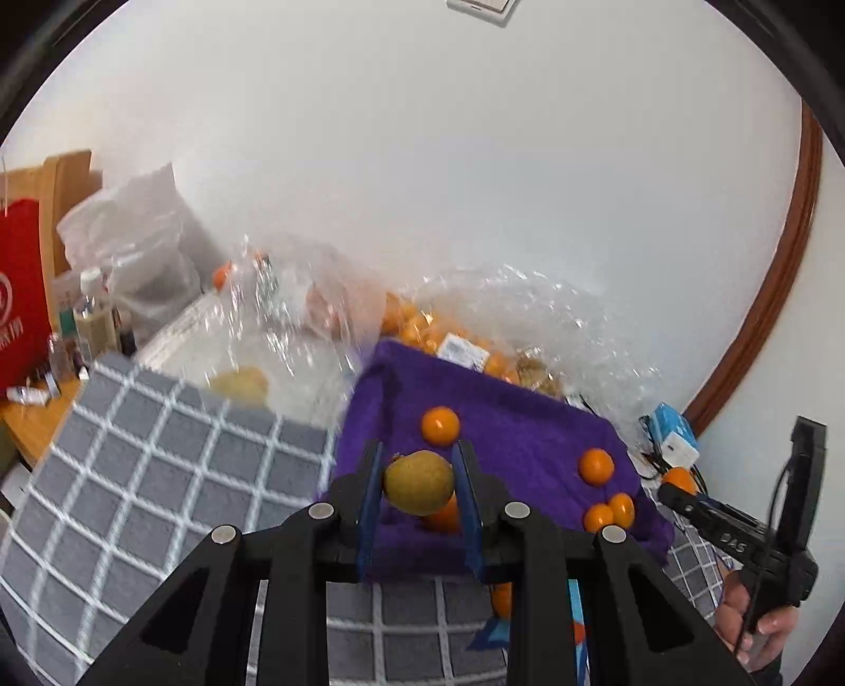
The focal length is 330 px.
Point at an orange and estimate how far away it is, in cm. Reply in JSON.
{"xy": [441, 425], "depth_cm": 27.0}
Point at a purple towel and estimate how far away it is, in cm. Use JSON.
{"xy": [529, 439], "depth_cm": 34.3}
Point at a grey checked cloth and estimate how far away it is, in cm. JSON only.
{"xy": [151, 460], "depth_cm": 15.3}
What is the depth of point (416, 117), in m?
0.336
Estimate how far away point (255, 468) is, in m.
0.193
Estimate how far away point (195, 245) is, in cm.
42.6
